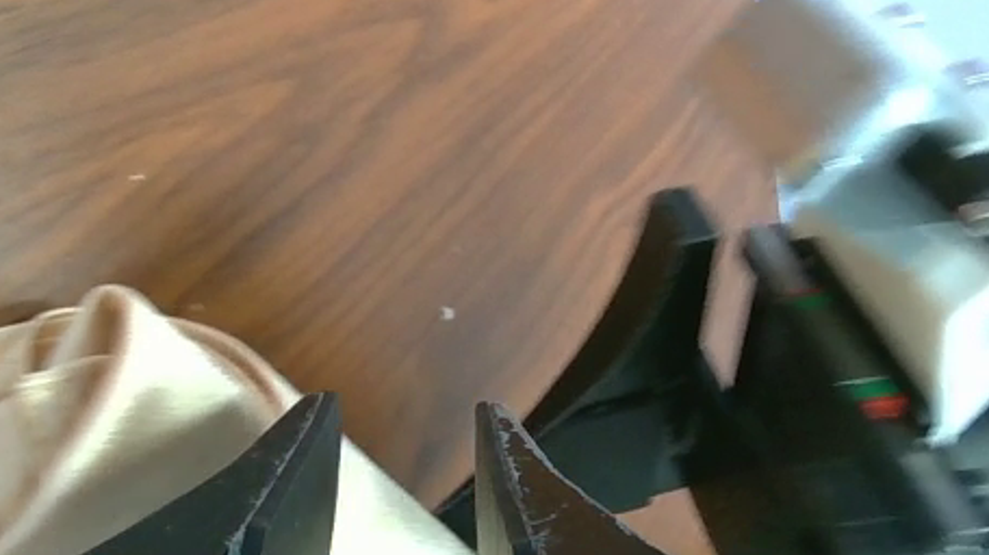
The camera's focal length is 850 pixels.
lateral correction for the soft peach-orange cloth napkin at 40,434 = left
